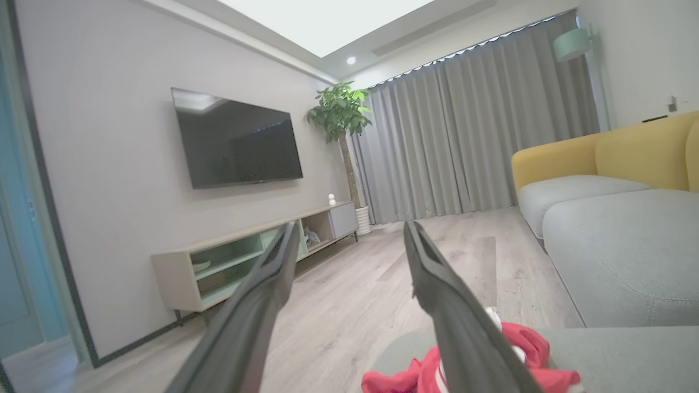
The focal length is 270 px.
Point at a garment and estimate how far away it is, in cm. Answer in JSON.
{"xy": [533, 350], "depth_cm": 31.6}
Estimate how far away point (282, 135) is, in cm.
268.3
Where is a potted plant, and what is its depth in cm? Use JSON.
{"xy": [338, 109], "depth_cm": 313.8}
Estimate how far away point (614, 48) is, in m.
2.146
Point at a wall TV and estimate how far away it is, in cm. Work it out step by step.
Position in the image: (240, 142)
Edge pixels: (234, 101), (242, 184)
Span in pixels = √((242 - 234)² + (184 - 101)²) = 83 px
Physical span ≈ 72.0 cm
Distance = focal length × physical span / span in pixels = 270 × 72.0 / 83 = 234.2 cm
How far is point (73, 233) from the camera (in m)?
1.363
